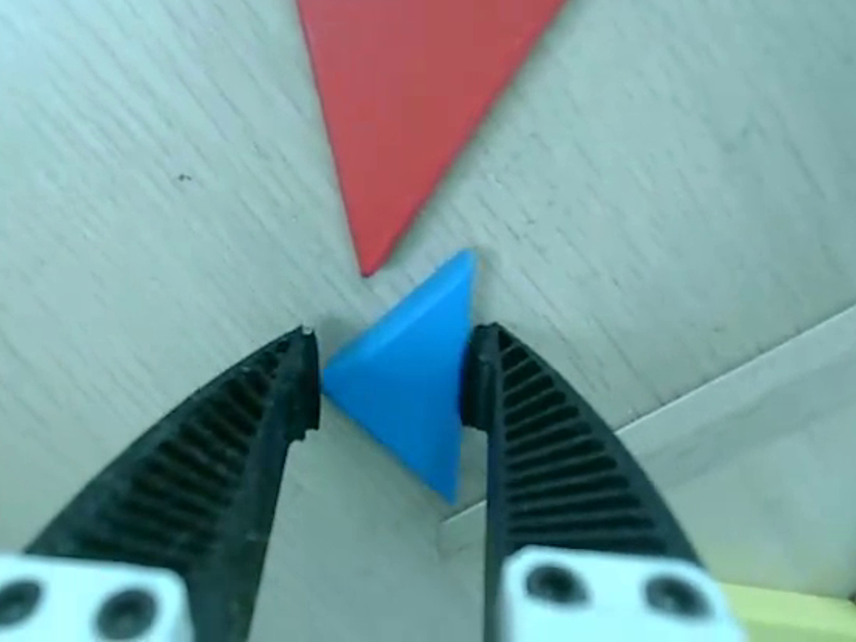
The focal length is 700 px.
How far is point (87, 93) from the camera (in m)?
0.110
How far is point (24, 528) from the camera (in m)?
0.141
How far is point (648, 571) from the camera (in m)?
0.076
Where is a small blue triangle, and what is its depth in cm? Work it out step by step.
Pixel: (405, 396)
Opposite edges: (325, 365), (461, 376)
Apparent span = √((461 - 325)² + (376 - 365)²) = 136 px
True span ≈ 2.3 cm
Distance from the camera = focal length × true span / apparent span = 700 × 2.3 / 136 = 11.8 cm
